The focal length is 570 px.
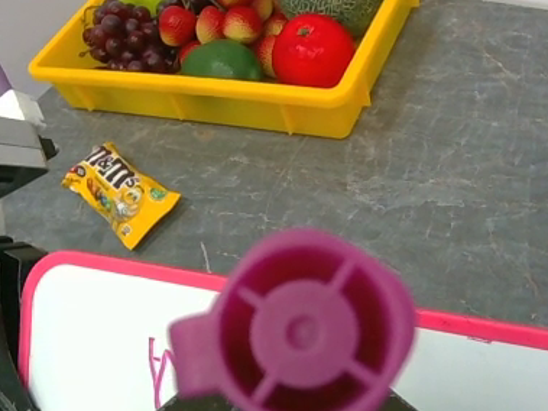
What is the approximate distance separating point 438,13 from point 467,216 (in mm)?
263

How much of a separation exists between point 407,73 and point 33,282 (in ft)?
1.34

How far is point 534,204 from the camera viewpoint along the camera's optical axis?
0.41 m

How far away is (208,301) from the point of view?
209mm

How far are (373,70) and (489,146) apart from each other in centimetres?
12.9

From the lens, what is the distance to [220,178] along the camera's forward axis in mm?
523

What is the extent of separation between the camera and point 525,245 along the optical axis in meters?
0.39

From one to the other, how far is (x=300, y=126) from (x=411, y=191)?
122 mm

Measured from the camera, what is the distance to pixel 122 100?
1.988 ft

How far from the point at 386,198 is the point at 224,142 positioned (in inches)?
7.00

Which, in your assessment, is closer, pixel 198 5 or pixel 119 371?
pixel 119 371

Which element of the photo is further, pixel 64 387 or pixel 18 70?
pixel 18 70

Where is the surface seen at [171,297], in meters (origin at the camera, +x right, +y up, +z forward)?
(-0.039, -0.035, 0.216)

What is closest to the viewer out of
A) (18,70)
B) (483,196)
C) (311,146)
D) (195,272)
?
(195,272)

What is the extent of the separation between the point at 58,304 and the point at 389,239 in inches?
10.32

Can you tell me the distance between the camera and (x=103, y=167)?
538 millimetres

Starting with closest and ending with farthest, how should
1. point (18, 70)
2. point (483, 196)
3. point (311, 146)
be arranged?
1. point (483, 196)
2. point (311, 146)
3. point (18, 70)

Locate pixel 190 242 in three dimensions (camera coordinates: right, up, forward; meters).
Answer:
(-0.071, -0.032, 0.484)

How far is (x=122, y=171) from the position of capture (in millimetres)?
532

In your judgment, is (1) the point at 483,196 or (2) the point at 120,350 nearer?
(2) the point at 120,350

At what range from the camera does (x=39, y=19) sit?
751 mm

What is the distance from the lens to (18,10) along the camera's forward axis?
727mm

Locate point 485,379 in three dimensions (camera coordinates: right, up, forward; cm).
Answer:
(6.7, -5.5, 17.3)
